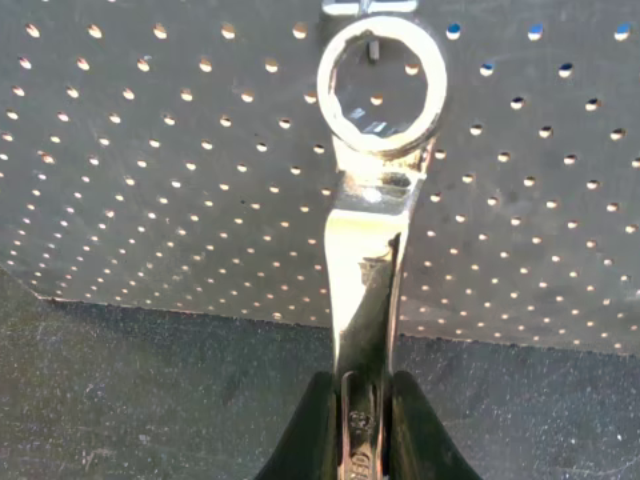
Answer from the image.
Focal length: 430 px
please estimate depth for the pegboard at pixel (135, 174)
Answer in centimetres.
22.5 cm
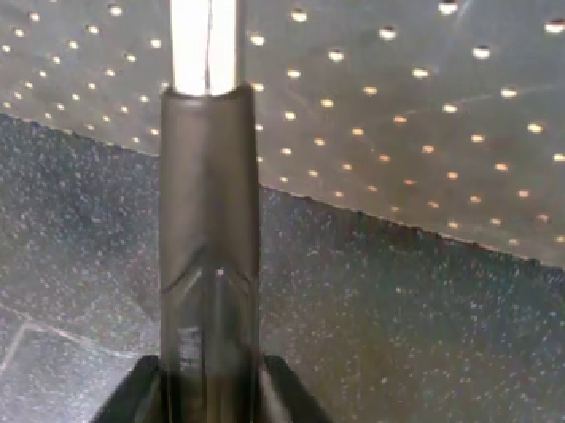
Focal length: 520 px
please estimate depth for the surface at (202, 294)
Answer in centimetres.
7.7 cm
